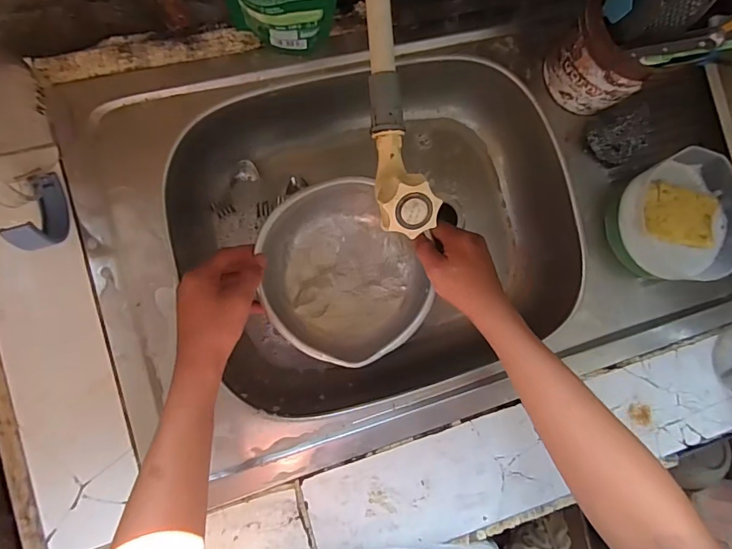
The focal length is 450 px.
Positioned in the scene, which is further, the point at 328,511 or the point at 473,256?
the point at 328,511

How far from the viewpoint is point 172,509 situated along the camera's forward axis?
1.150ft

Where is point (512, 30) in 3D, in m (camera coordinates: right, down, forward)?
(0.186, -0.307, 0.550)

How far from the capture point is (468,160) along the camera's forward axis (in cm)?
63.7

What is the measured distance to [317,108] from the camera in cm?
68.3

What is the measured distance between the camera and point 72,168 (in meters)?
0.475

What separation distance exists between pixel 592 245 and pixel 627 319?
0.099 meters

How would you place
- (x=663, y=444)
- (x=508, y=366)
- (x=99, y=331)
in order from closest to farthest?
(x=508, y=366), (x=99, y=331), (x=663, y=444)

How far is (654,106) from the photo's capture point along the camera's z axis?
636mm

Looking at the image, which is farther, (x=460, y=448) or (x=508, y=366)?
(x=460, y=448)

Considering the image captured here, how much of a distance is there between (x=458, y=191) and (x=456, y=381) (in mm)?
275

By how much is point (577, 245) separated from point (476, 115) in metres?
0.228

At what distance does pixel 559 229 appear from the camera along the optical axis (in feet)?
1.894

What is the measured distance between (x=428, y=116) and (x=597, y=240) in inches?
11.25

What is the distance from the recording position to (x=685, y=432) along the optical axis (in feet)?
1.781

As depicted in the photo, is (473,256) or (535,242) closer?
(473,256)

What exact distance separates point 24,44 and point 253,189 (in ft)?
0.890

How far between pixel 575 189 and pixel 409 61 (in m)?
0.258

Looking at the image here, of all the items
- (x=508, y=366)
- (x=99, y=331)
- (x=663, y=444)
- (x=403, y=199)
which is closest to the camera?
(x=403, y=199)

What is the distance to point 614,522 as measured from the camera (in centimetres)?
34.6

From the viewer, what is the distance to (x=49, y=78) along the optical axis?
18.68 inches

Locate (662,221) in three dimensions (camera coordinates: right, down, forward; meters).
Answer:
(0.348, -0.063, 0.511)

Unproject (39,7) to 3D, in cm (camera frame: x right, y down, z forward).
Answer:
(-34.5, -28.6, 48.6)
